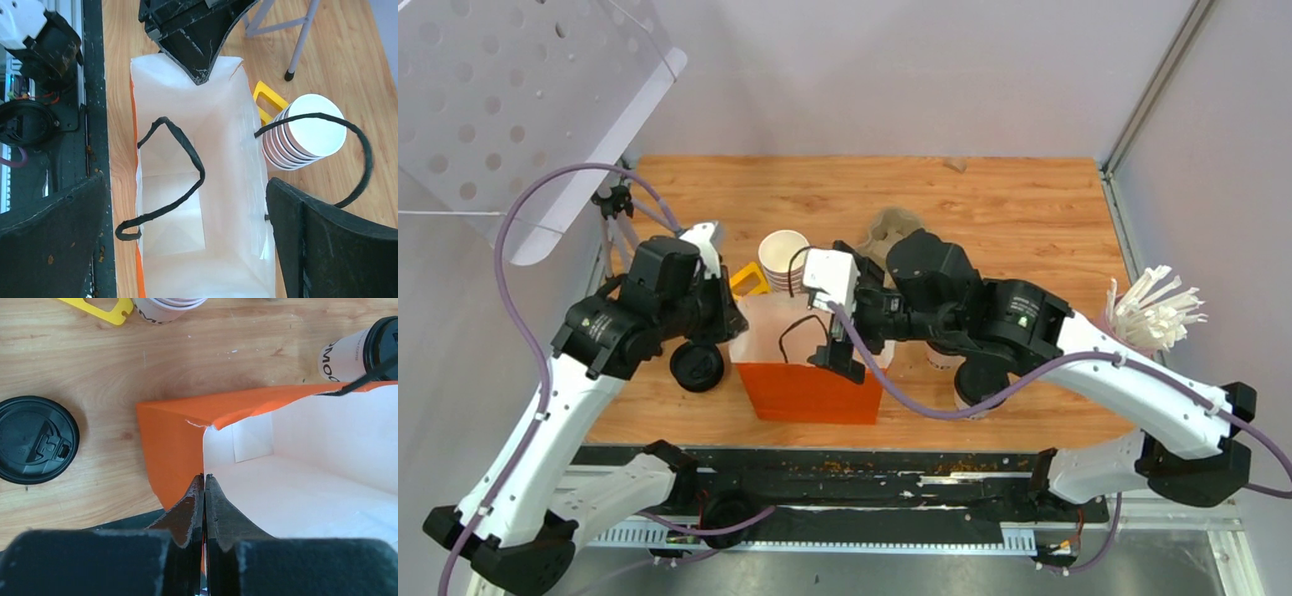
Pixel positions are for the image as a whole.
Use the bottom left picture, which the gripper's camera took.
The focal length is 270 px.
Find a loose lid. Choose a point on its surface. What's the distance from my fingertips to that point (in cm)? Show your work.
Where the fingertips would meet: at (205, 481), depth: about 14.9 cm
Loose lid: at (26, 439), depth: about 28.6 cm
Ahead = object depth - fingertip depth = 28.6 - 14.9 = 13.7 cm
Right of the fingertips: about -19.3 cm
Down from the fingertips: about -2.8 cm
Total distance = sqrt(ahead^2 + right^2 + down^2) = sqrt(13.7^2 + (-19.3)^2 + (-2.8)^2) = 23.8 cm
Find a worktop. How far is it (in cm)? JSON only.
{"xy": [125, 367], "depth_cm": 35.1}
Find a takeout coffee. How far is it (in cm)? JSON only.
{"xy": [368, 347], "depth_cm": 34.5}
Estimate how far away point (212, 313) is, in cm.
37.7
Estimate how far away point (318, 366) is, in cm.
44.9
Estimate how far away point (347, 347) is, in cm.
38.6
